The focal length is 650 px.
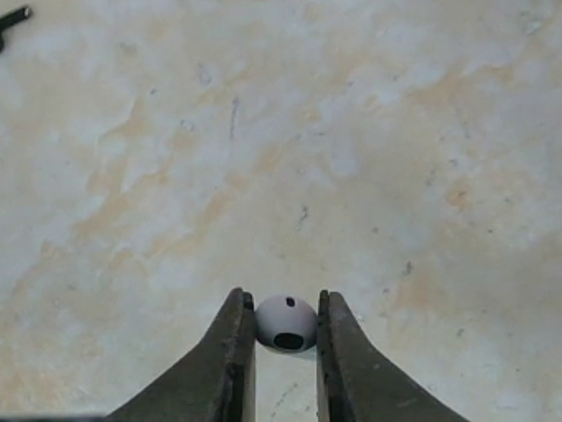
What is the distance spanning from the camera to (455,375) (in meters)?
0.291

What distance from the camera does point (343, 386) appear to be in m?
0.090

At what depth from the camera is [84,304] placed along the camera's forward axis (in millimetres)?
299

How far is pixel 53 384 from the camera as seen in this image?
11.70 inches

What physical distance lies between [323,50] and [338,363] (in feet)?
0.742

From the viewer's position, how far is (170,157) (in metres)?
0.302

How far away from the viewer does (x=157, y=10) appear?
307 millimetres

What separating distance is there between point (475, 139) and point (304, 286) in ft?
0.342

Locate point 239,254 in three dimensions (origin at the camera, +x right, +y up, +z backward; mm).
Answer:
(-19, -20, -298)

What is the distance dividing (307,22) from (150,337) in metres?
0.164

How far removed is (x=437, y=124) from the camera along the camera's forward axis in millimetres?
299

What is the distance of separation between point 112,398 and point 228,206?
103 millimetres

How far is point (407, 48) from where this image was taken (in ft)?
0.988

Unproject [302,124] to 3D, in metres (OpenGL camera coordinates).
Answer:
(0.010, 0.040, -0.301)

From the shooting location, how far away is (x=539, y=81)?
0.298 m

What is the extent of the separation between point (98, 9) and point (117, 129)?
0.059 meters

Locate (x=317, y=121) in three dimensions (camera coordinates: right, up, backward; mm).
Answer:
(17, 42, -301)

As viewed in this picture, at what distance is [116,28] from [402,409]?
26.8cm
